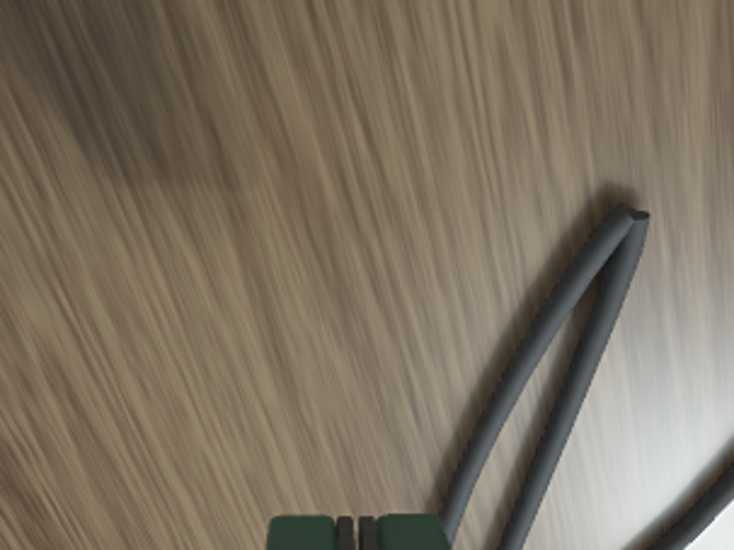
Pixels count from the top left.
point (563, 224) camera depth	0.15 metres.
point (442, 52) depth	0.14 metres.
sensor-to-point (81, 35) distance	0.13 metres.
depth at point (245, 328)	0.15 metres.
